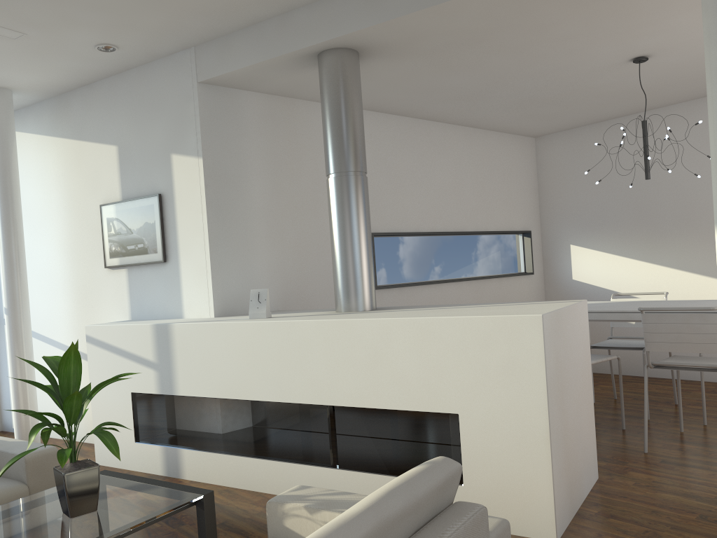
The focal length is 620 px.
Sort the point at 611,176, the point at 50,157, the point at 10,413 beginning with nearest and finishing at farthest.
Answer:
1. the point at 50,157
2. the point at 10,413
3. the point at 611,176

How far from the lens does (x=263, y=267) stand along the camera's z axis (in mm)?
3823

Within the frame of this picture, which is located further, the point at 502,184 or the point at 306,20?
the point at 502,184

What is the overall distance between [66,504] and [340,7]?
2.45 metres

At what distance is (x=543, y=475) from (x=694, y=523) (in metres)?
0.63

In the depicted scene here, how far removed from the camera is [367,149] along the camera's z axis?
443cm

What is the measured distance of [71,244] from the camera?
428 centimetres

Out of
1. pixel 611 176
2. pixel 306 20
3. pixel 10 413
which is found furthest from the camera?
pixel 611 176

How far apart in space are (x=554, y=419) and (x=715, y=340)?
1222mm

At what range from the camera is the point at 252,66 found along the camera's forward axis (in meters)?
3.37

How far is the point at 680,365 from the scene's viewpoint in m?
3.17

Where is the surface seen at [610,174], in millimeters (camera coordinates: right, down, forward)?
(2168, -957, 5346)

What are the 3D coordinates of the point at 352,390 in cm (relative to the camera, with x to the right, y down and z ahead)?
(-3, 46, 274)

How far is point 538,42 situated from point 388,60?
0.81 m

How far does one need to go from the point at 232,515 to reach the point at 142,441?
1.02 m

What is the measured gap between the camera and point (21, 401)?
405 centimetres

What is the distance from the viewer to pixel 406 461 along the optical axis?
2.62 meters

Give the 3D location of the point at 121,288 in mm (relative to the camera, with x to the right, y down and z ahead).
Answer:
(-1536, 24, 4022)

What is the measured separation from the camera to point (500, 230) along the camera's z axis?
5.47 m

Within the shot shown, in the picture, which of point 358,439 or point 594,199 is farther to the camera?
point 594,199

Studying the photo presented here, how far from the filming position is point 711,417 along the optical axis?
12.5 feet

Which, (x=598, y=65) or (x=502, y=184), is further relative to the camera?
(x=502, y=184)

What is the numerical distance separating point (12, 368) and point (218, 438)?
176 centimetres
